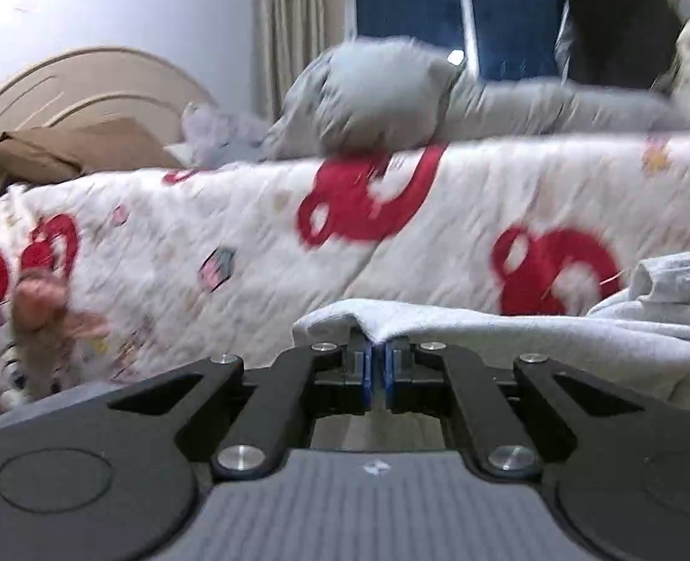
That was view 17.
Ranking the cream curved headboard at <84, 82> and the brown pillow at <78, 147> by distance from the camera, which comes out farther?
the cream curved headboard
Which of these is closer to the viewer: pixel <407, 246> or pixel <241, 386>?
pixel <241, 386>
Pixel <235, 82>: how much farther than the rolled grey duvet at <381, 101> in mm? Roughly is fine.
approx. 1615 millimetres
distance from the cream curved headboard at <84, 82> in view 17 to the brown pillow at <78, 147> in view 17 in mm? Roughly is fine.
approx. 472 millimetres
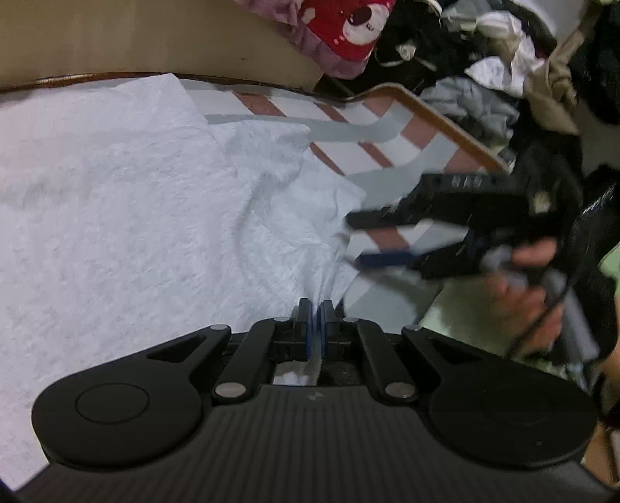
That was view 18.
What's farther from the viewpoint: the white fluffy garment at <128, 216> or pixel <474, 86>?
pixel <474, 86>
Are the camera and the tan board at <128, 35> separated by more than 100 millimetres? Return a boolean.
true
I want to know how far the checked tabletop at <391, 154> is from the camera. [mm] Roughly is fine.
approx. 581 millimetres
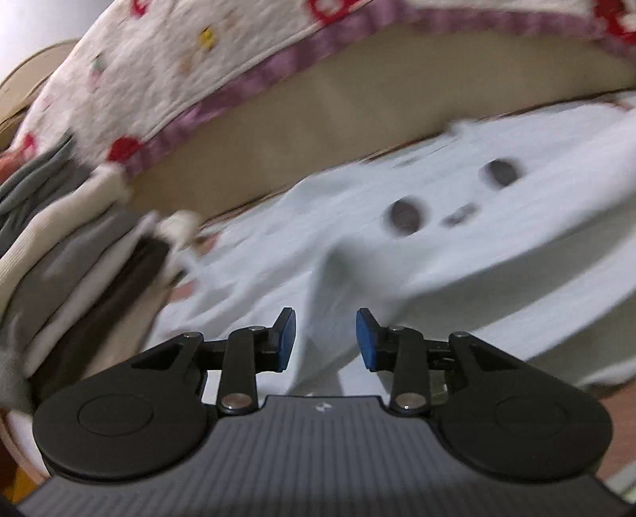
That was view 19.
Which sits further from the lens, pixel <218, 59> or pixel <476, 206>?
pixel <218, 59>
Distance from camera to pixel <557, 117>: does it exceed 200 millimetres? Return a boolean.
true
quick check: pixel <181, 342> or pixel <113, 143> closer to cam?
pixel <181, 342>
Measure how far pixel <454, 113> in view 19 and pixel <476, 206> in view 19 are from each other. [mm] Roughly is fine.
approx. 257 millimetres
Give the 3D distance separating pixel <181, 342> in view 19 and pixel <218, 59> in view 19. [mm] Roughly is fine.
approx. 460 millimetres
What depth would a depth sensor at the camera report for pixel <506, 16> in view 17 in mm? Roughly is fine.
approx. 2195 millimetres
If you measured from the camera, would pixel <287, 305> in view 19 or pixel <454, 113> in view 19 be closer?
pixel <287, 305> in view 19
